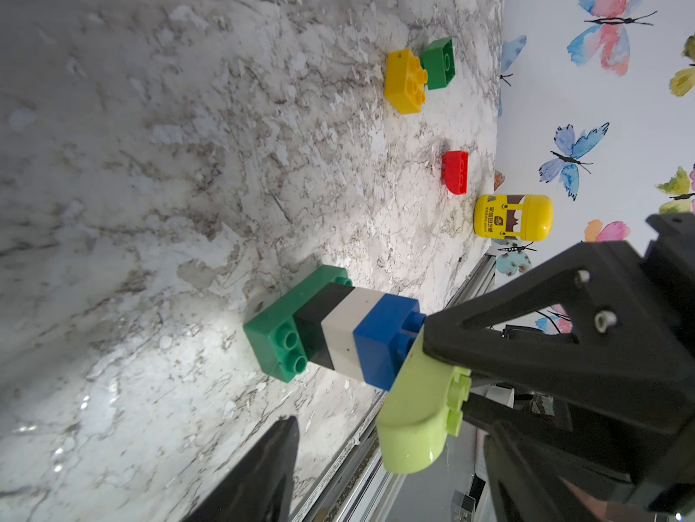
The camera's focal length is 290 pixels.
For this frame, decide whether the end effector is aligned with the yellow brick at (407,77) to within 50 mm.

no

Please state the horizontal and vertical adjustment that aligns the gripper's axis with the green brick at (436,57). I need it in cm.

right: 4.3 cm, up: 12.7 cm

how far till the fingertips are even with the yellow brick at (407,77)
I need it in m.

0.197 m

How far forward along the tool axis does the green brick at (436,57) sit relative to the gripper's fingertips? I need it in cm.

25.5 cm

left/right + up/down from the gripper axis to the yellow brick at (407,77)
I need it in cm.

right: 1.4 cm, up: 10.7 cm

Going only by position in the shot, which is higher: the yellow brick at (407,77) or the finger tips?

the yellow brick at (407,77)

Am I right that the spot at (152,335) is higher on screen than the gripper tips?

yes

